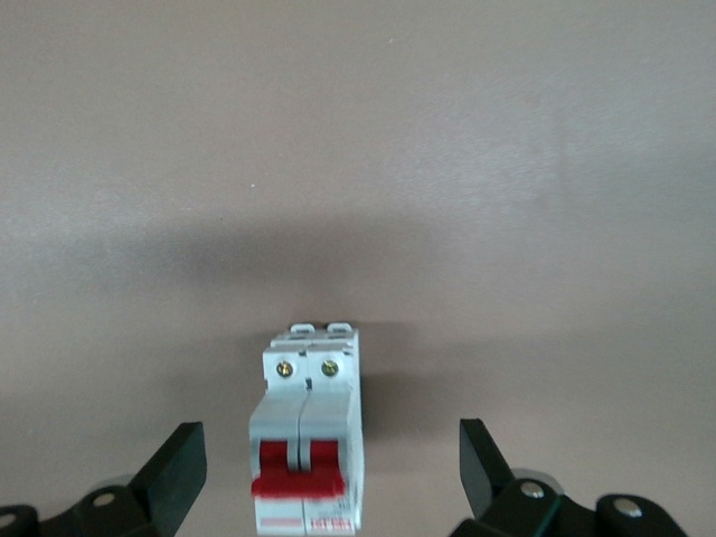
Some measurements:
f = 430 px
viewer distance to the breaker located at <305, 443> (centimeters): 15.2
lens-to-spot at pixel <17, 384> distance (centimeters): 22.0
range to the spot at pixel <593, 239> (centimeters): 19.5
